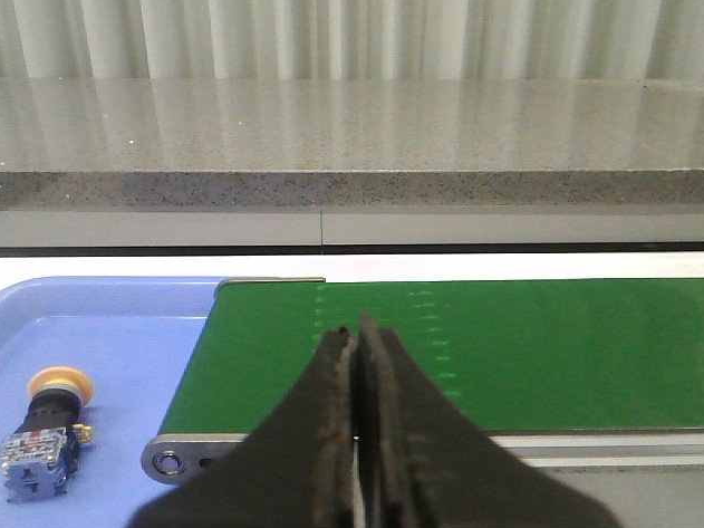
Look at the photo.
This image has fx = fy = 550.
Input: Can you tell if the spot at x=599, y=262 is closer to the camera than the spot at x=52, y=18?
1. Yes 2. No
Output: 1
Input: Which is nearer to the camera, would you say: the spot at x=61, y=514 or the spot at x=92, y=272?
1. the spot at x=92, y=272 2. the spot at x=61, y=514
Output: 2
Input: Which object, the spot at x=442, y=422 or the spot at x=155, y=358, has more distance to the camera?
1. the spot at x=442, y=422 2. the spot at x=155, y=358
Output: 2
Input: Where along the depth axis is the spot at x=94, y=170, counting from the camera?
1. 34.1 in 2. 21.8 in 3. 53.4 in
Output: 2
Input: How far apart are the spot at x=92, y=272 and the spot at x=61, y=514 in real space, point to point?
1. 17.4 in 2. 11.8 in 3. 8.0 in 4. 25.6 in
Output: 2
